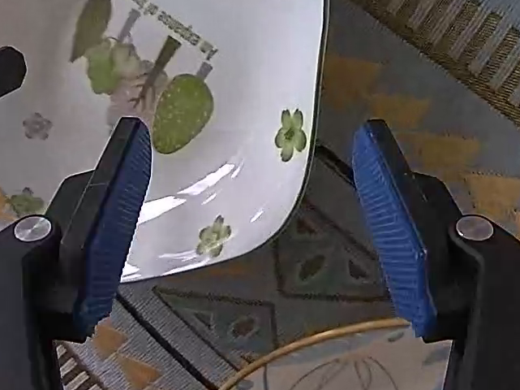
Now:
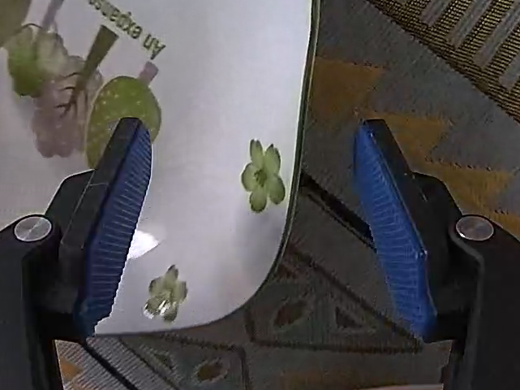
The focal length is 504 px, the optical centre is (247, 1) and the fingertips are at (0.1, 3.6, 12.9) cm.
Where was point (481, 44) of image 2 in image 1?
[453, 41]
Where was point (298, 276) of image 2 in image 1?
[318, 232]
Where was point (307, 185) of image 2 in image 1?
[323, 152]
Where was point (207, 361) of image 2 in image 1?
[241, 318]
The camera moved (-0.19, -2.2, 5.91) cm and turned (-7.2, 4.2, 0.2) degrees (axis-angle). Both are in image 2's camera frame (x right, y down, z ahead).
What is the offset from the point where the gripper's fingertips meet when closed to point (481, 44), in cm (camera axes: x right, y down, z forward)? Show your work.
In image 1: (453, 41)
Lens distortion: significant, but it mostly cancels in the depth
With the camera's turn undone = (453, 41) rotated by (7.2, -4.2, -0.2) degrees = (411, -23)
Shift in x = 411 - 481 = -70 px
Pixels from centre = 411 - 247 = 164 px
Depth = (focal length · move right - pixels from centre · move ahead) / shift = (504 · (-0.19) - 164 · 5.91) / (-70) = (-95.76 - 969.24) / (-70) = -1065 / (-70) = 15.2 cm
Right of the camera ≈ 7.7 cm
Down from the camera ≈ 1.4 cm
Offset = (right, down, depth) - fingertips = (7.7, 1.4, 15.2) - (0.1, 3.6, 12.9) = (7.6, -2.2, 2.3) cm
Between the fingers? no
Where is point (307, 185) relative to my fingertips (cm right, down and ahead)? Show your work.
In image 1: (323, 152)
Lens distortion: small
With the camera's turn undone = (323, 152) rotated by (7.2, -4.2, -0.2) degrees = (284, 84)
Shift in y = 84 - 185 = -101 px
Pixels from centre = 84 - 1 = 83 px
Depth = (focal length · move down - pixels from centre · move ahead) / shift = (504 · (-2.2) - 83 · 5.91) / (-101) = (-1108.8 - 490.53) / (-101) = -1599.33 / (-101) = 15.8 cm
Right of the camera ≈ 2.0 cm
Down from the camera ≈ 6.1 cm
Offset = (right, down, depth) - fingertips = (2.0, 6.1, 15.8) - (0.1, 3.6, 12.9) = (1.9, 2.5, 2.9) cm
Between the fingers? no
